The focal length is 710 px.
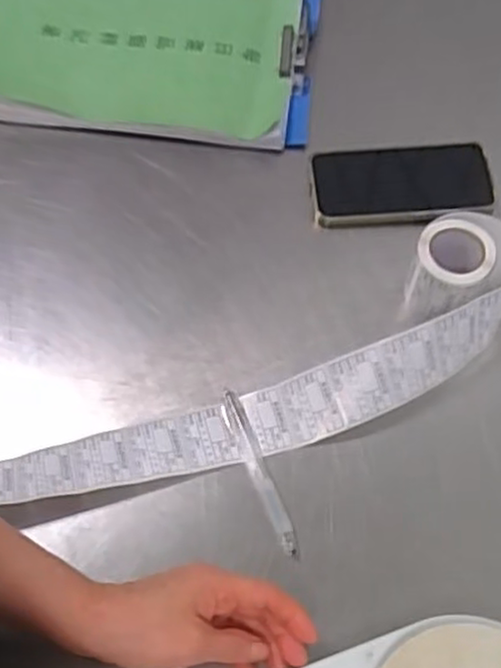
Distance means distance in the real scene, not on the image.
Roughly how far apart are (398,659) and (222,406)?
0.727 ft

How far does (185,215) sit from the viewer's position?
0.644m

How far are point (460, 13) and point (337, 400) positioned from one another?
58.9 centimetres

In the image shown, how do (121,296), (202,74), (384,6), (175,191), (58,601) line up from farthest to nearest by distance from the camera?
(384,6)
(202,74)
(175,191)
(121,296)
(58,601)

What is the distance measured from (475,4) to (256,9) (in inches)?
11.55

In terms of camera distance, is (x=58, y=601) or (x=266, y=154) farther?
(x=266, y=154)

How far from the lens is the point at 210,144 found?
677 mm

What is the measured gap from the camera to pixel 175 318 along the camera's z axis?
1.912 feet

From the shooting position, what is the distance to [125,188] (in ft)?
2.158

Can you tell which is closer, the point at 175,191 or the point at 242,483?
the point at 242,483

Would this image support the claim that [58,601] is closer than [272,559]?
Yes

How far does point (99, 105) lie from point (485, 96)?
1.574 ft

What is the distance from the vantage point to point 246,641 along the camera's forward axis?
41.9 cm

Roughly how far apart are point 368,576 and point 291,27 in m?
0.527

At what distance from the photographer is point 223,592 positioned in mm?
407

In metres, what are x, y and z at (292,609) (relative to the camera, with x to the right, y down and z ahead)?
(0.026, 0.170, 0.418)

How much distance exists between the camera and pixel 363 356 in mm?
517

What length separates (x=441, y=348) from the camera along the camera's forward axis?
525 mm

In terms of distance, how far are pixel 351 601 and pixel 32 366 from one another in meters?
0.302

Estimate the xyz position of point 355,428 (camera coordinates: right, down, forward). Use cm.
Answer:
(7.8, 7.2, 52.8)

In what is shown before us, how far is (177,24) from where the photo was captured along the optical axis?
2.457 feet

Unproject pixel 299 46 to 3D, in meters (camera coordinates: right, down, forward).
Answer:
(0.047, -0.264, 0.746)

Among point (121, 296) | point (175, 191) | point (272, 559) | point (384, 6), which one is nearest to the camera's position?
point (272, 559)
